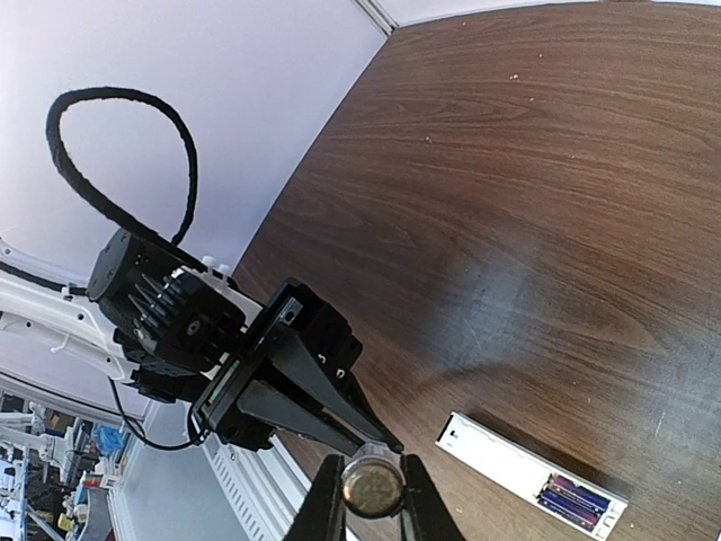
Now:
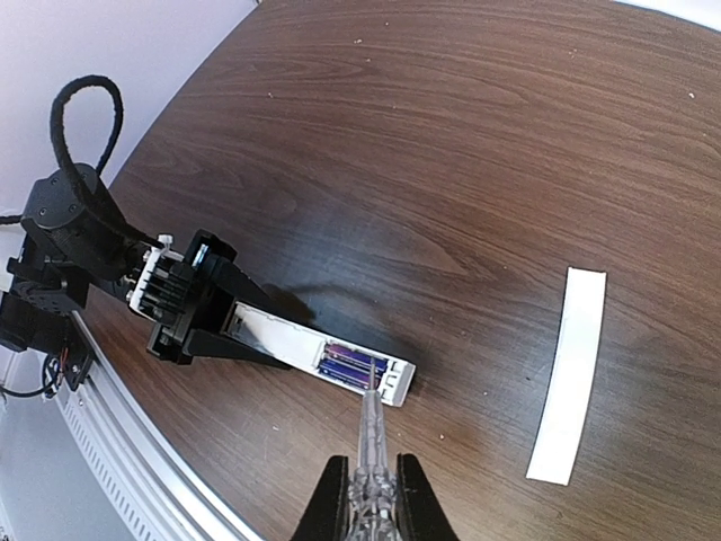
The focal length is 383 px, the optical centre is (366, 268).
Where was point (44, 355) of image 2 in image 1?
[189, 405]
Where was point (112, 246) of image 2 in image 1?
moved
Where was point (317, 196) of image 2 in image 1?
[502, 261]
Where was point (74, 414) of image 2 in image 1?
[224, 466]
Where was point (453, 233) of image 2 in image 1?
[653, 308]
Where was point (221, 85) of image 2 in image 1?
[369, 127]
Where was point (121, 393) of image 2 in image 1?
[279, 454]
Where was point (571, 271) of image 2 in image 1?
out of view
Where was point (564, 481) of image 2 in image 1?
out of view
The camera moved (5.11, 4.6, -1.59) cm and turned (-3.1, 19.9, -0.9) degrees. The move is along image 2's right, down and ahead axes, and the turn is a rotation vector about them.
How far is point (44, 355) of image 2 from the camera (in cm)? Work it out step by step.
In image 1: (189, 405)
Lens distortion: too large to triangulate
Estimated depth ≈ 47.1 cm
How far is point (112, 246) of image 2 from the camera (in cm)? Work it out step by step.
In image 1: it moved, so can't triangulate
Estimated depth ≈ 23.7 cm
